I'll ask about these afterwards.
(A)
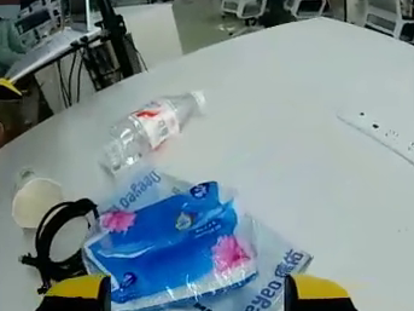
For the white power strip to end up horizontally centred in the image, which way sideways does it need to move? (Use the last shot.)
Left

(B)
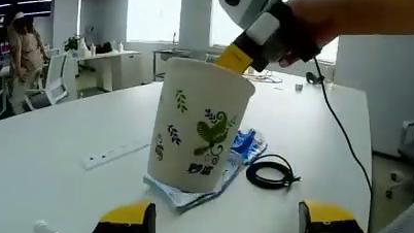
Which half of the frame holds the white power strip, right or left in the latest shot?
Left

